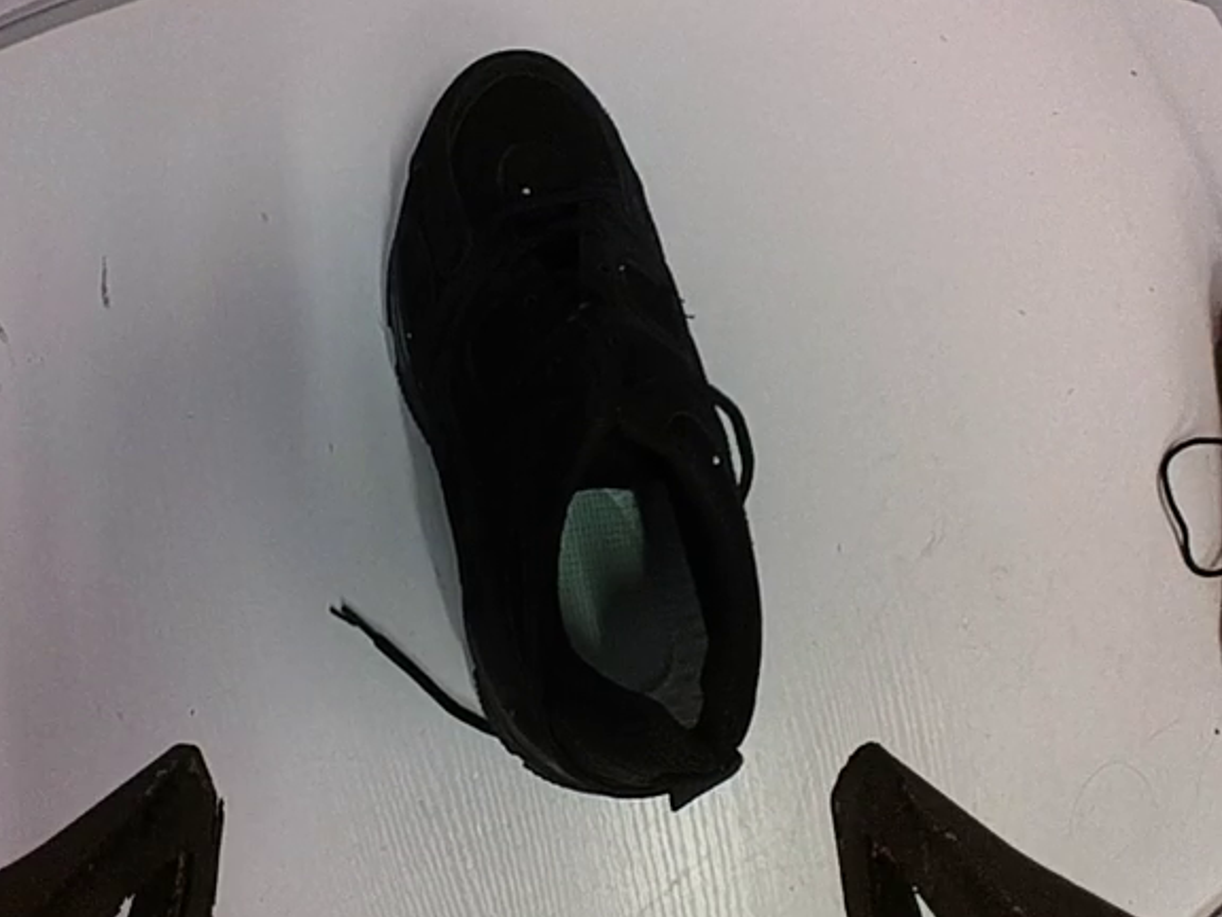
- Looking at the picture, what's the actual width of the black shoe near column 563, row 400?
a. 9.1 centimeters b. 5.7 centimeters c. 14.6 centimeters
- a
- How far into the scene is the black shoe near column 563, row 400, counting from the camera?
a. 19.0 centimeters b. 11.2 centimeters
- a
